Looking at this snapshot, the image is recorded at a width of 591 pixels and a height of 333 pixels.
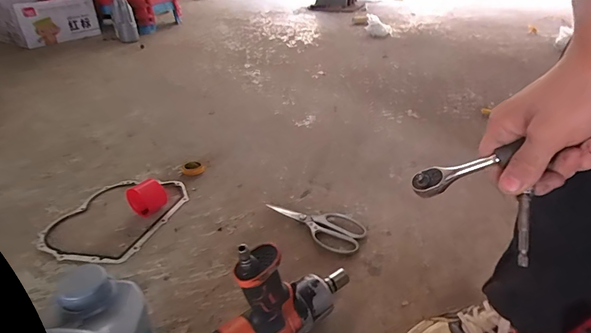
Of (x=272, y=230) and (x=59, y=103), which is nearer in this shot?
(x=272, y=230)

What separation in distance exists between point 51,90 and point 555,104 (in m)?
1.50

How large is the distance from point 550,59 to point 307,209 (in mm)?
1769

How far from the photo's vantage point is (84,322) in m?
0.32

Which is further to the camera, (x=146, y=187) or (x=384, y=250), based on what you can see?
(x=146, y=187)

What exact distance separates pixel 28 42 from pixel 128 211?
1.69 m

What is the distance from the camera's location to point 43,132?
3.453 feet

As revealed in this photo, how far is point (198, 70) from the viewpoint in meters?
1.58

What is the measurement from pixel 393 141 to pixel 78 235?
0.81m

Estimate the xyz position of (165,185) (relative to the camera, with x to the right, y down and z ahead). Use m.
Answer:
(-0.294, 0.042, 0.815)

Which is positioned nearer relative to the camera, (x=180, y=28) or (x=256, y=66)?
(x=256, y=66)

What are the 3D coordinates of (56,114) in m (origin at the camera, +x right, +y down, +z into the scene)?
(-0.764, -0.165, 1.151)

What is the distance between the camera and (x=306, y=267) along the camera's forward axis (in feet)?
2.03

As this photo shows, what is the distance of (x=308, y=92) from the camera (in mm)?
1369

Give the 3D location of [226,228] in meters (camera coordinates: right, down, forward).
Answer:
(-0.135, 0.121, 0.707)

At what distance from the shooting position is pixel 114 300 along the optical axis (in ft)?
1.12

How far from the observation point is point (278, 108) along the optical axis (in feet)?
4.01

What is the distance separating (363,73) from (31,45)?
1722mm

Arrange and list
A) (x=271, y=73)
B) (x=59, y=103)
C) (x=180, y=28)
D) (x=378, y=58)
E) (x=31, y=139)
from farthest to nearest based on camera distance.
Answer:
(x=180, y=28)
(x=378, y=58)
(x=271, y=73)
(x=59, y=103)
(x=31, y=139)

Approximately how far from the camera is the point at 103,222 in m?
0.72

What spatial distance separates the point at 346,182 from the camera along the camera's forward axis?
0.85 meters

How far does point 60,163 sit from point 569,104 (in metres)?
1.02

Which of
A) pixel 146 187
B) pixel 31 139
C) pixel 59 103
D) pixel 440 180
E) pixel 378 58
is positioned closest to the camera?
pixel 440 180
